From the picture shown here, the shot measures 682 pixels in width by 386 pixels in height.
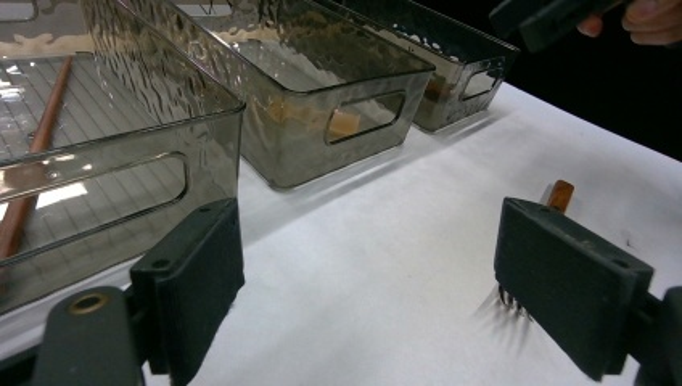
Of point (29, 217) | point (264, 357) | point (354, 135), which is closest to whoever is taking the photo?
point (264, 357)

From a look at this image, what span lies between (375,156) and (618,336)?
249mm

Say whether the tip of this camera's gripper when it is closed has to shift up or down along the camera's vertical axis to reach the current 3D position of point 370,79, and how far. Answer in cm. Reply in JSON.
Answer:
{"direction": "up", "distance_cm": 8.4}

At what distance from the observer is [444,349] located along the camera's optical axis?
0.182 m

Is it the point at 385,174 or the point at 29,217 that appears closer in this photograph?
the point at 29,217

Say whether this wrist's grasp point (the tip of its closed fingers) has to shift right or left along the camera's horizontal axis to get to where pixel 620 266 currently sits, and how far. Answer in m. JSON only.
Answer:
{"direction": "right", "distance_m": 0.044}

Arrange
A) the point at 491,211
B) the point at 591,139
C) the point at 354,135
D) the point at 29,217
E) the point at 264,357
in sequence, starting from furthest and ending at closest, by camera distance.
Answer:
the point at 591,139 > the point at 491,211 > the point at 354,135 > the point at 29,217 > the point at 264,357

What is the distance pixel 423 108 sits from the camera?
35.6 centimetres

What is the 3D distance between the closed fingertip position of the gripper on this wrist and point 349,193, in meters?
0.149

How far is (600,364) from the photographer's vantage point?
0.070 m

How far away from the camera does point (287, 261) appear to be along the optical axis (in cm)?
20.3

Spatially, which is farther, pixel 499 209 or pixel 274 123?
pixel 499 209

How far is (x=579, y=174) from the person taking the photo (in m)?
0.372

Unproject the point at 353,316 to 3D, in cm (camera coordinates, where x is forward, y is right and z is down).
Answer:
(18.6, 0.6, 6.5)

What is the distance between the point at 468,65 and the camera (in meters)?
0.327

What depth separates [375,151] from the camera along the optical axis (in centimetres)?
30.4

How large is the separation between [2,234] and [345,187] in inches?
7.64

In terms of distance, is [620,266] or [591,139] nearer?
[620,266]

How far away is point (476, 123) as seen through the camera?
0.412m

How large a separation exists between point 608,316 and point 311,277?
0.150 m

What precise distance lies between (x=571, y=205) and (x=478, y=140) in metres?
0.110

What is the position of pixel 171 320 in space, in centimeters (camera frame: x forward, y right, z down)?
(6.4, -3.1, 2.3)

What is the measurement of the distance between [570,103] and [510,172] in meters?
0.392

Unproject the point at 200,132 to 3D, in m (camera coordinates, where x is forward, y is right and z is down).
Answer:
(0.161, -0.065, -0.028)

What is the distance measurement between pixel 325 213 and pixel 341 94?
3.13 inches

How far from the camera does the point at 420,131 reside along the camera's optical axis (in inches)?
14.32

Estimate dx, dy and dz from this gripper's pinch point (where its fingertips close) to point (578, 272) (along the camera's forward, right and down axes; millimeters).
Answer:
(-40, 41, 9)
